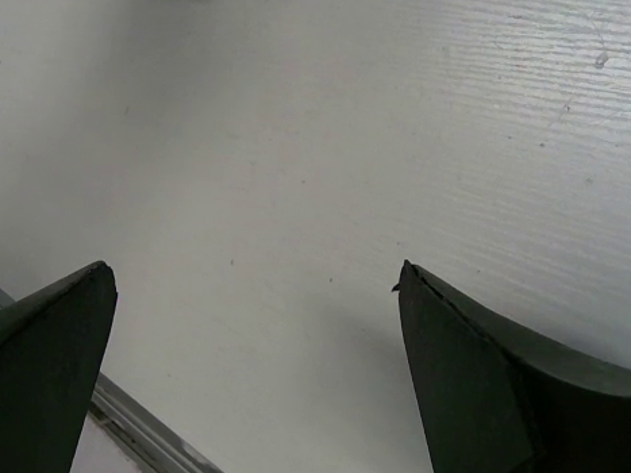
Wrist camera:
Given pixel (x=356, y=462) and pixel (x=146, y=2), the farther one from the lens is pixel (x=146, y=2).
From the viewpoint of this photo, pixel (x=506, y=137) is 240 mm away.
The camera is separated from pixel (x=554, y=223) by 232 mm.
